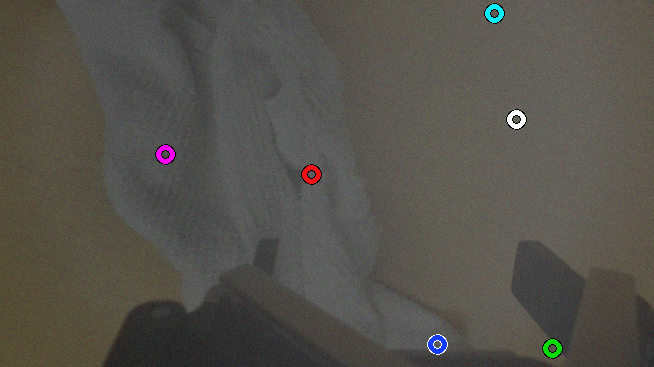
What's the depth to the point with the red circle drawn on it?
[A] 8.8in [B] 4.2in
[A] 8.8in
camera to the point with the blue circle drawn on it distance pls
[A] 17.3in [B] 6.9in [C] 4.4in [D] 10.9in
[D] 10.9in
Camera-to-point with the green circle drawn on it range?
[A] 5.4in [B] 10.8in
[B] 10.8in
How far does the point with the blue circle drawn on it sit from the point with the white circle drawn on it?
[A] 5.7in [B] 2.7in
[A] 5.7in
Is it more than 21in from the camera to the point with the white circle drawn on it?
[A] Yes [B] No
[B] No
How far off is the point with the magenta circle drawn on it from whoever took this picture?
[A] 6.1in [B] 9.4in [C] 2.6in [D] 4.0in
[B] 9.4in
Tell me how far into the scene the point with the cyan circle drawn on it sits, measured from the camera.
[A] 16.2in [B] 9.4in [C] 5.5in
[B] 9.4in
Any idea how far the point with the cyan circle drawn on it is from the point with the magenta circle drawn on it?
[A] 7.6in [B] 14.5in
[A] 7.6in
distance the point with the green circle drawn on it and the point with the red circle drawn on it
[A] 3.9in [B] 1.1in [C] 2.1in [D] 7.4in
[D] 7.4in
